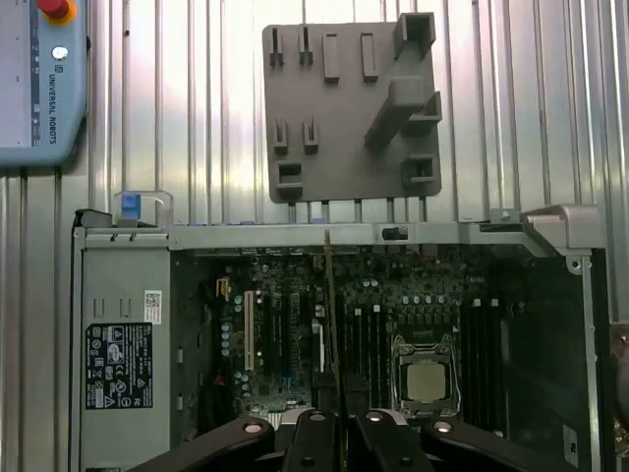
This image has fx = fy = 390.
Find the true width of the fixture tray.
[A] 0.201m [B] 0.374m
[A] 0.201m
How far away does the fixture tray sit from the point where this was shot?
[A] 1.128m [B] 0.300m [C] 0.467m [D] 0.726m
[C] 0.467m
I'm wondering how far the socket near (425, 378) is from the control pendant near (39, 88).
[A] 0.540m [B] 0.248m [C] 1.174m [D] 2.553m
[A] 0.540m
